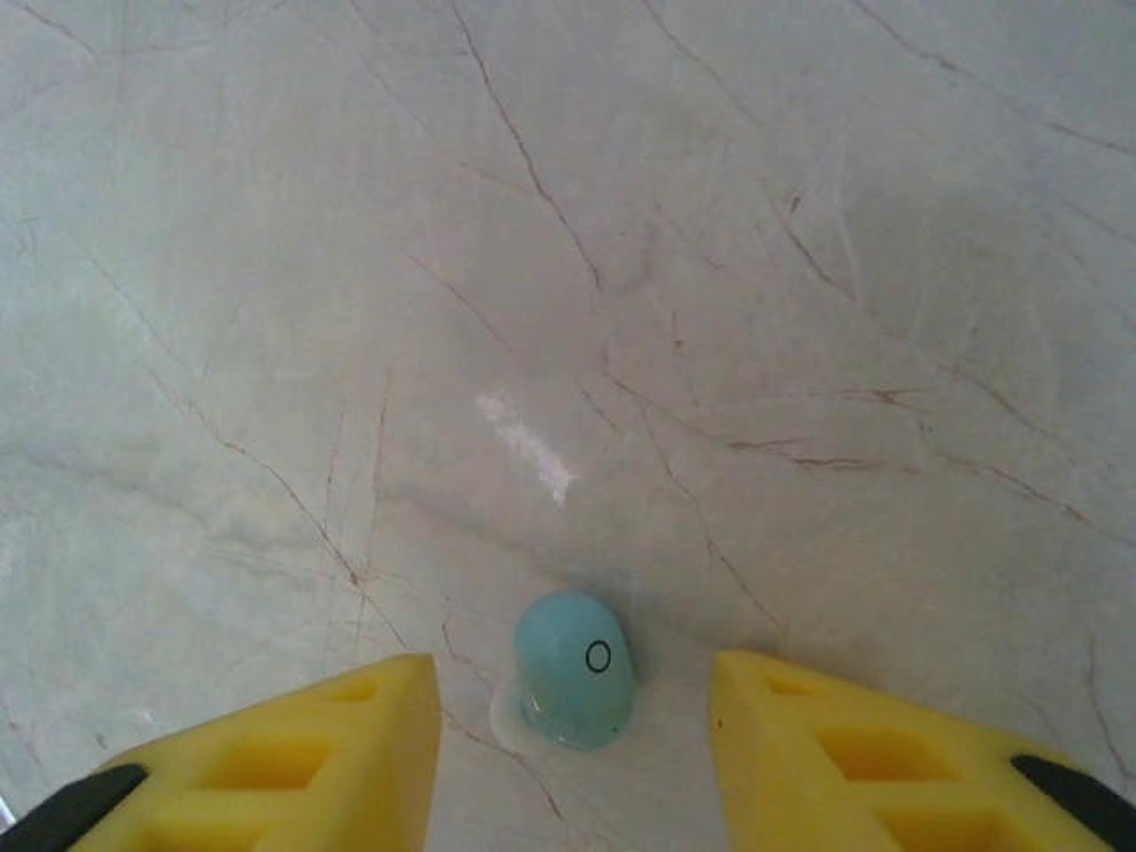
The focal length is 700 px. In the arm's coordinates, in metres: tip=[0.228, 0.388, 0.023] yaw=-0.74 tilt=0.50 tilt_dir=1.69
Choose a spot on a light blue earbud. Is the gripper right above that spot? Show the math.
Light blue earbud: pixel (572, 684)
Spot straight below the gripper: (570, 691)
Gap right in the image ≈ 0.001 m
Gap up in the image ≈ 0.002 m
Image right, in the arm's axes = (cos(yaw), sin(yaw)) = (cos(-0.74), sin(-0.74)) = (0.738, -0.674)
Image up, in the arm's axes = (-sin(yaw), cos(yaw)) = (0.674, 0.738)
Move = gap right × image right + gap up × image up = 0.001 × (0.738, -0.674) + 0.002 × (0.674, 0.738) = (0.002, 0.001) m
Target = tip + move = (0.228, 0.388) + (0.002, 0.001) = (0.230, 0.389) m
Length of the move = √(0.002² + 0.001²) = 0.002 m
Lined up (within 0.02 m)? 0.002 < 0.02, so yes
